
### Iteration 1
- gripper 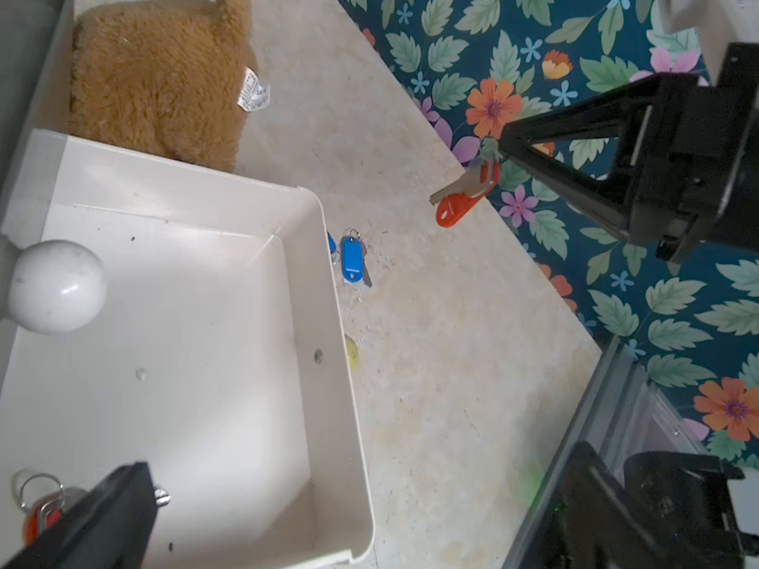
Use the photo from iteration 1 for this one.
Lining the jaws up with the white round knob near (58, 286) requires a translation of 3.8 inches to the left and 0.6 inches up.

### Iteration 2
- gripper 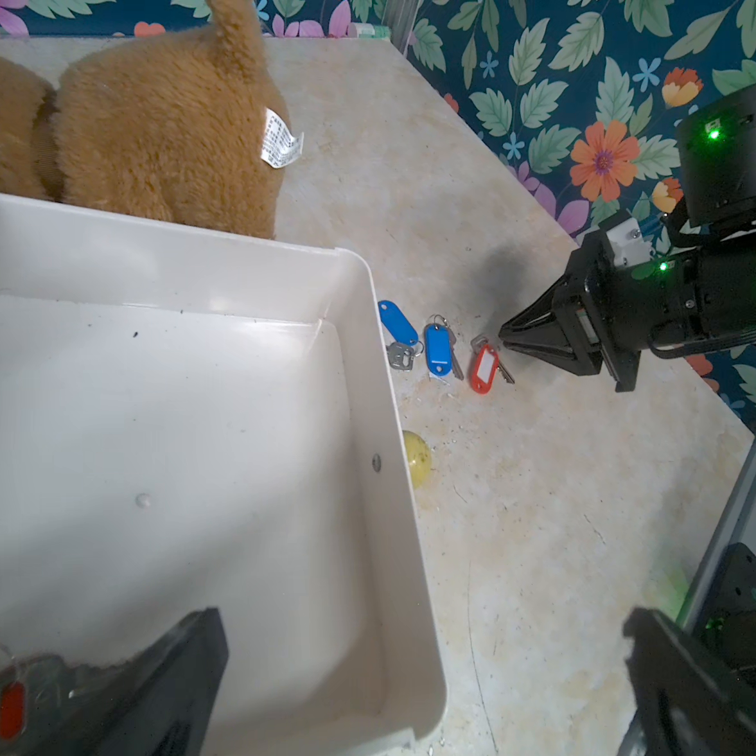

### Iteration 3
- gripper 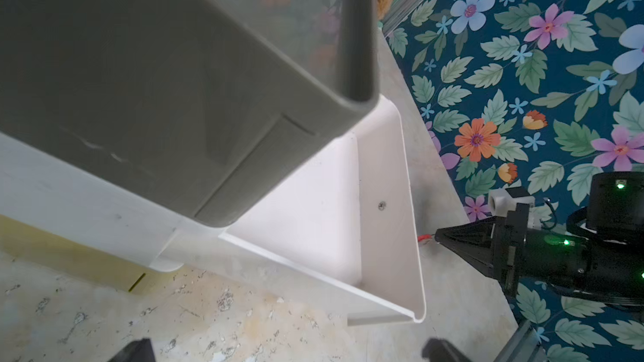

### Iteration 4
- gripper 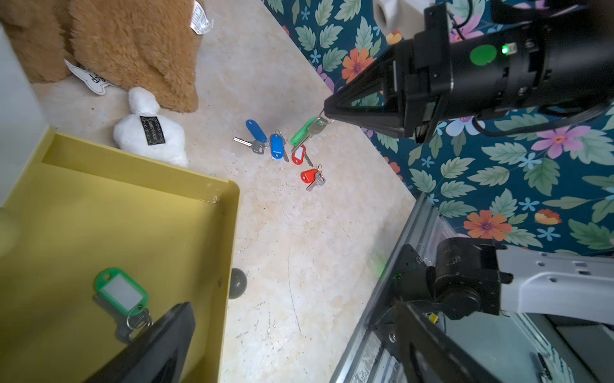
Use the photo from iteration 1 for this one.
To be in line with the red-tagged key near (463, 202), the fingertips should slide 2.2 inches to the right.
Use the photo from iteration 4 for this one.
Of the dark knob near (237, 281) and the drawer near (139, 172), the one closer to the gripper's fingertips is the dark knob.
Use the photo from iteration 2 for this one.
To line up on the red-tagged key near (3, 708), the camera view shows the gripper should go down.
